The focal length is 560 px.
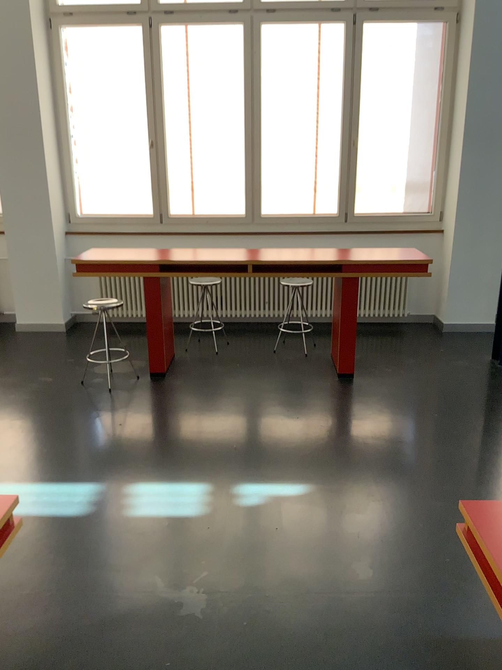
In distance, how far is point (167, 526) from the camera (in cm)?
249

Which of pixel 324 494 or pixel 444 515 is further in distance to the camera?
pixel 324 494

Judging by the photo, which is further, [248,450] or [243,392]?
[243,392]

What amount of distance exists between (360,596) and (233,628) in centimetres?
49

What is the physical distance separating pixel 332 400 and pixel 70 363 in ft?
7.01

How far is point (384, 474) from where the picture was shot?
9.50 feet

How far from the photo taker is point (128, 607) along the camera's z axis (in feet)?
6.69

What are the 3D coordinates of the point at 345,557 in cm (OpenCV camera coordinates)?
(39, 94, 228)

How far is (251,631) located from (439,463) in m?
1.49

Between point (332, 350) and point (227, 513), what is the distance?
1834 mm

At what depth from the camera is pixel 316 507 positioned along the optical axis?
8.58ft

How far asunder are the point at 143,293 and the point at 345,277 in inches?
57.5

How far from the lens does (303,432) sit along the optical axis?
335 cm

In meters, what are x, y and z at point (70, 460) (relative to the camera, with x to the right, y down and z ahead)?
(-0.97, 0.72, 3.03)

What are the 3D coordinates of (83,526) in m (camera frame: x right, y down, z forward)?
(-0.74, 0.88, 2.49)

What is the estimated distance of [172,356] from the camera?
462cm

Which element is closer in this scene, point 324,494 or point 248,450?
point 324,494

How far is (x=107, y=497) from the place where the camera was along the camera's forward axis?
2.70 meters

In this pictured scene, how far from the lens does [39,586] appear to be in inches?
84.2

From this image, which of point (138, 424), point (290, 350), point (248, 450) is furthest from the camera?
point (290, 350)

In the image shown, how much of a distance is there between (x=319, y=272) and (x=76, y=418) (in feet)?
6.29

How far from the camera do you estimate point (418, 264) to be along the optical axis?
4.02m

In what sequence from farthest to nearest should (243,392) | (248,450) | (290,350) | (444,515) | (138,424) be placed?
(290,350)
(243,392)
(138,424)
(248,450)
(444,515)
